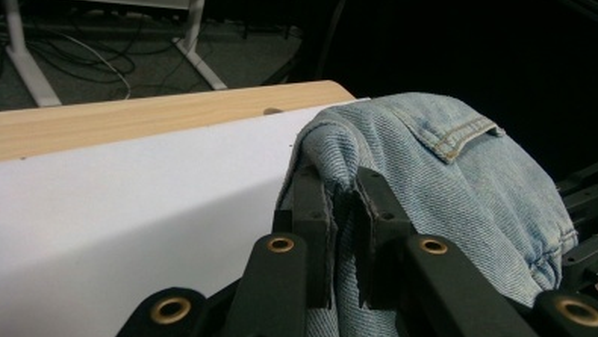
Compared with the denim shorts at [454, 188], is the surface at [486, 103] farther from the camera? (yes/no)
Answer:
yes
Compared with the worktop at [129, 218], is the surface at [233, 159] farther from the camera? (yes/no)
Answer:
yes
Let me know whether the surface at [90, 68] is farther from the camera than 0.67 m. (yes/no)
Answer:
yes
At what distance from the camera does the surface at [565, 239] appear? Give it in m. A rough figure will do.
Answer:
0.17 m
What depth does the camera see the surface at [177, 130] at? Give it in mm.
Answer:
455 mm
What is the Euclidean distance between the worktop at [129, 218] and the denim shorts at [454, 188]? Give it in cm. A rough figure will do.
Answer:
29 cm
